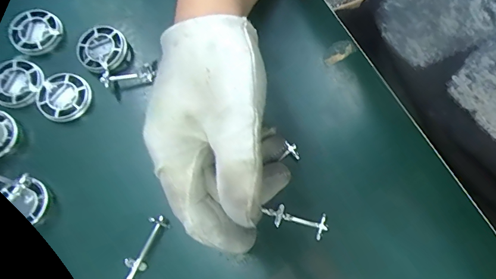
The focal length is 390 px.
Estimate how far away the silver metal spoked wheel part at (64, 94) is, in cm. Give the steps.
Endpoints: (36, 98), (92, 98)
True size ≈ 4.5 cm
Apparent size = 92 - 36 = 56 px
Depth = focal length × true size / apparent size = 390 × 4.5 / 56 = 31.3 cm
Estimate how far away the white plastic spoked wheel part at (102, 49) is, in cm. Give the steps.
Endpoints: (76, 49), (129, 49)
True size ≈ 4.4 cm
Apparent size = 129 - 76 = 53 px
Depth = focal length × true size / apparent size = 390 × 4.4 / 53 = 32.4 cm
